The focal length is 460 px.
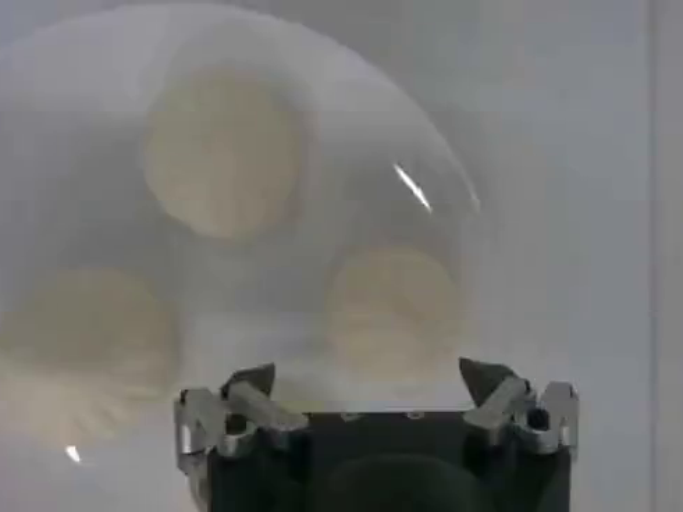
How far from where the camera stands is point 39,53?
0.706ft

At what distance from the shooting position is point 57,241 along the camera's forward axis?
22.9 cm

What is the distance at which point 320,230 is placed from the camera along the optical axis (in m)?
0.267

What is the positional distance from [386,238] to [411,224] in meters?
0.018

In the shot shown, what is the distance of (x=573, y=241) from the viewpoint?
320 millimetres

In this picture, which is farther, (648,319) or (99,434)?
(648,319)

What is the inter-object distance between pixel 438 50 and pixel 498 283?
0.155m

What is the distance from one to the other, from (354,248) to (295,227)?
0.037 meters

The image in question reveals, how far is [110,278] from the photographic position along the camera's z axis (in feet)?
0.775

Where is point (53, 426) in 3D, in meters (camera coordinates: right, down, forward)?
(-0.142, 0.084, 0.227)

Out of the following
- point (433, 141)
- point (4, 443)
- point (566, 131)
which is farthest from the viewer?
point (566, 131)

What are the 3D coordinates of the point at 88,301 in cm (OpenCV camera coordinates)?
(-12.7, 2.3, 23.3)

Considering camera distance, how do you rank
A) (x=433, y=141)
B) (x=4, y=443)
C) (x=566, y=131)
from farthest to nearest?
(x=566, y=131) > (x=433, y=141) > (x=4, y=443)

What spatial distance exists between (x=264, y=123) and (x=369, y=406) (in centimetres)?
17.4

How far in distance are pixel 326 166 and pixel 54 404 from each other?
186 mm

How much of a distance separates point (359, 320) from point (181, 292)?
0.101 meters

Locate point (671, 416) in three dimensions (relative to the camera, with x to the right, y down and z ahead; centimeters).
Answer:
(23.6, 11.5, 31.9)

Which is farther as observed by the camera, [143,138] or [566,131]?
[566,131]

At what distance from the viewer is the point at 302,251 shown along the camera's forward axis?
26.5cm

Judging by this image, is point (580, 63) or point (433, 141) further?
point (580, 63)

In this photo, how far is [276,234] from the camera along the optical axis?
0.261m

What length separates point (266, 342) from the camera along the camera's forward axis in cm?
25.9

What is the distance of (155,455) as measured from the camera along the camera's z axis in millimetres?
241
